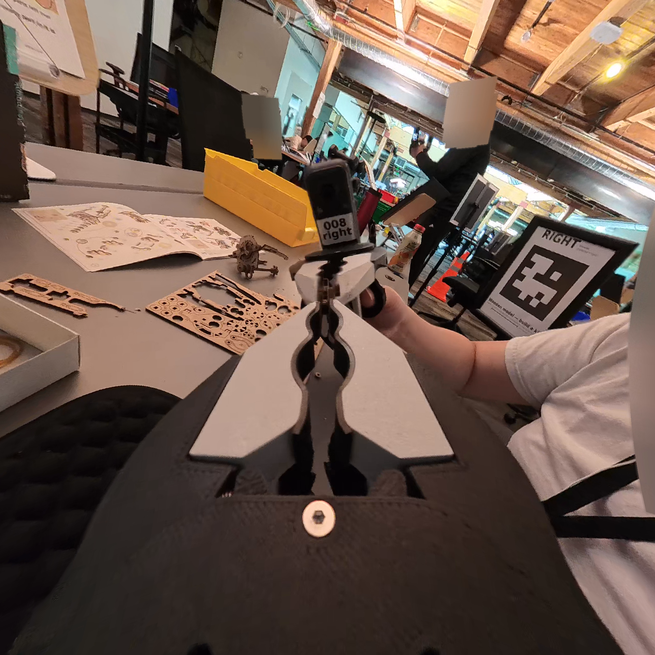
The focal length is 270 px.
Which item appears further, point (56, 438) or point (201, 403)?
point (56, 438)

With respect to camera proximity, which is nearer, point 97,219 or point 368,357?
point 368,357

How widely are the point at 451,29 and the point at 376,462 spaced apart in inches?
264.96

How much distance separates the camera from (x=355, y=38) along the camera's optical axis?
457.6 centimetres

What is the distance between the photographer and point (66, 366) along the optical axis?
186mm

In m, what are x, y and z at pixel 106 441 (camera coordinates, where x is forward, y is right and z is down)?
(0.155, -0.124, 0.064)

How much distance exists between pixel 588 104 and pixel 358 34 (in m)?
3.857

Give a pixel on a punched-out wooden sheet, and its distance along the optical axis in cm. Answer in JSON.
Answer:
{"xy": [227, 311], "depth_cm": 32.7}

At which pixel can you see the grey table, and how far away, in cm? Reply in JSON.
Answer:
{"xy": [142, 351], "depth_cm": 23.5}

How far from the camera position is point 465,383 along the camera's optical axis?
0.428 metres

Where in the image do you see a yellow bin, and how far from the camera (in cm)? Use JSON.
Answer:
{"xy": [255, 198], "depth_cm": 62.1}

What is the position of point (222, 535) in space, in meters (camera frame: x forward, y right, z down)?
(0.048, -0.018, 0.036)

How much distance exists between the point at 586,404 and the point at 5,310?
517 mm

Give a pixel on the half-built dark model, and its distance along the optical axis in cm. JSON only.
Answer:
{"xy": [253, 257], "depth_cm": 41.8}

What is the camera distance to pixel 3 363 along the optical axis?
179mm

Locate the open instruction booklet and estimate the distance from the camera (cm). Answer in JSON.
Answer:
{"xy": [124, 234], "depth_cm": 35.0}

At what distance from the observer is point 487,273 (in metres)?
3.058

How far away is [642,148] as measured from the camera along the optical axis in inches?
163.08

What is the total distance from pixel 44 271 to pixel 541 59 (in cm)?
649.2

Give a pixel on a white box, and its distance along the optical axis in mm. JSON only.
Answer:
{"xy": [39, 358], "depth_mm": 163}

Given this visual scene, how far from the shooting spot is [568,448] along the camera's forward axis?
284mm

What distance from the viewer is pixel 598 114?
4.293 m

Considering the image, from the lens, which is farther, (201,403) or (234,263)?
(234,263)
